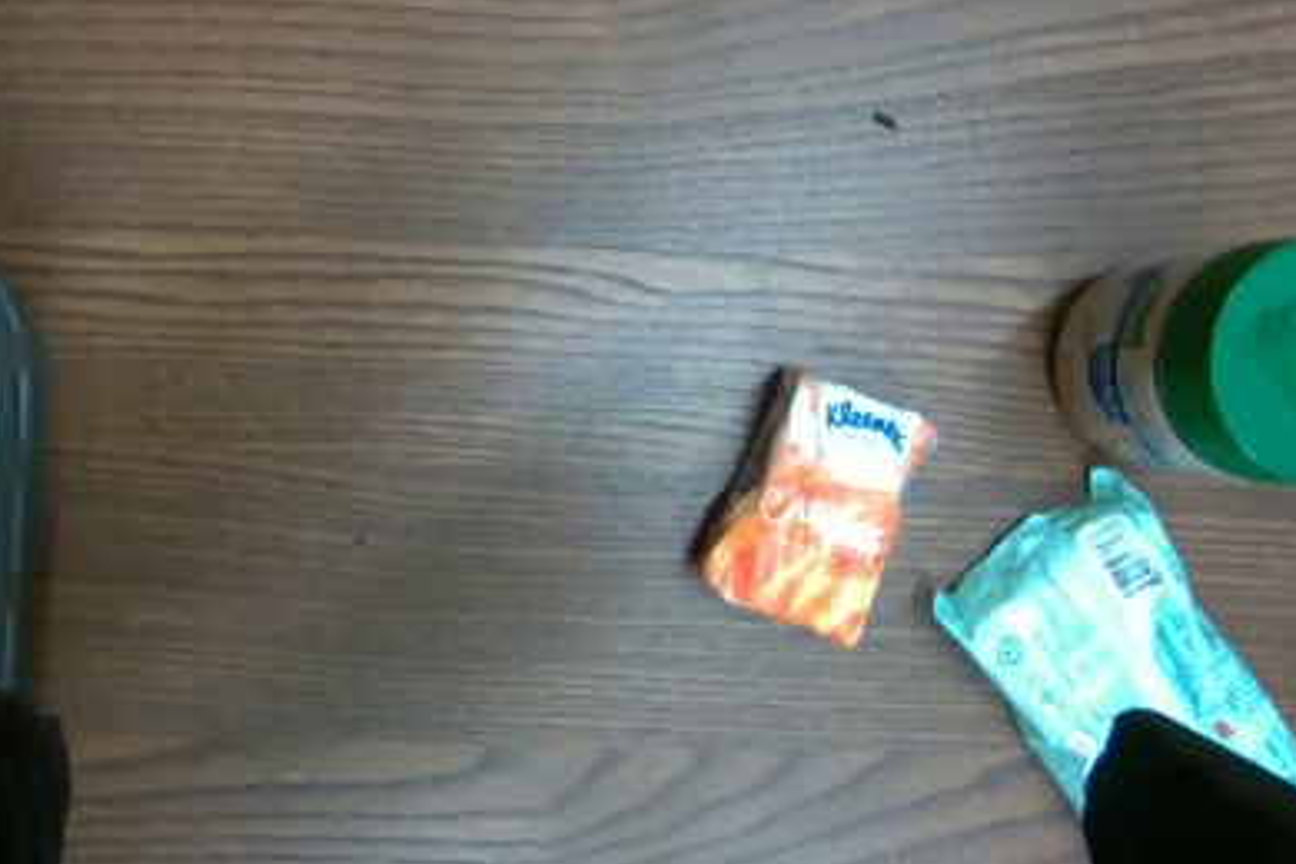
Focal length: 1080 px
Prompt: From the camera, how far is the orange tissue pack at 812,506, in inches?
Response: 12.8

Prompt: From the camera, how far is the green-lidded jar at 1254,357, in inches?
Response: 10.9

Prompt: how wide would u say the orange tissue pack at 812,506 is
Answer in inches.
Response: 2.0

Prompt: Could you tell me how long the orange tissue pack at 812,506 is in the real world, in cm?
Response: 7.2

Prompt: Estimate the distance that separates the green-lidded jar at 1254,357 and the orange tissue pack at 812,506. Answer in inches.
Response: 4.8

